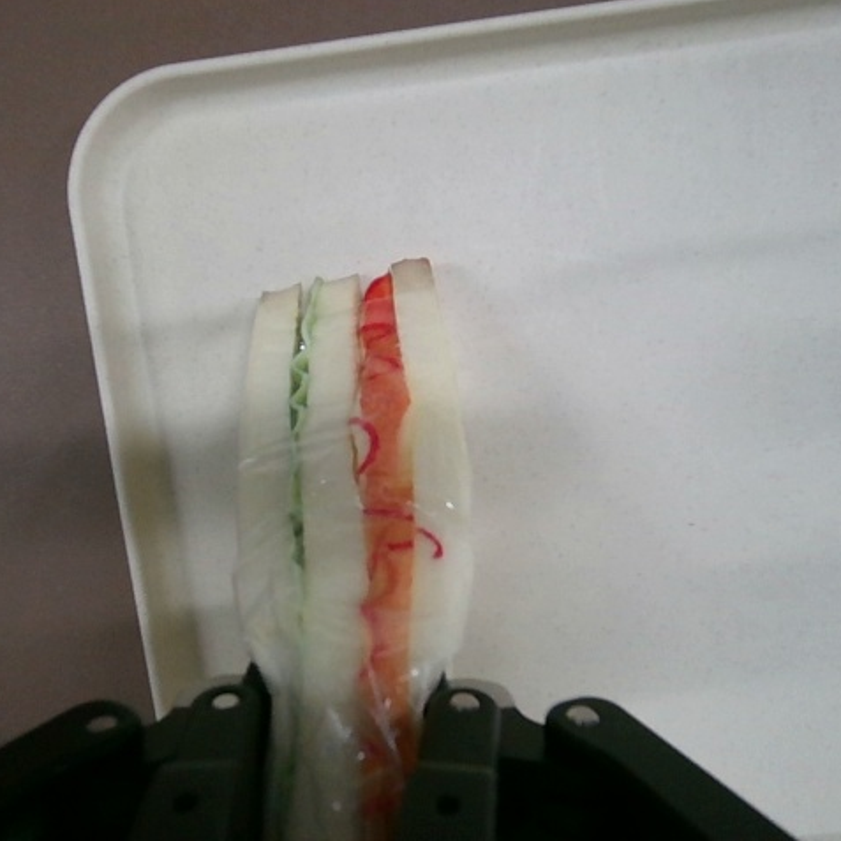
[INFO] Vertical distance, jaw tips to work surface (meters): 0.043
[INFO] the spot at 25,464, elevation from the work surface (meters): 0.000
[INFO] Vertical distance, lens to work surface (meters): 0.201
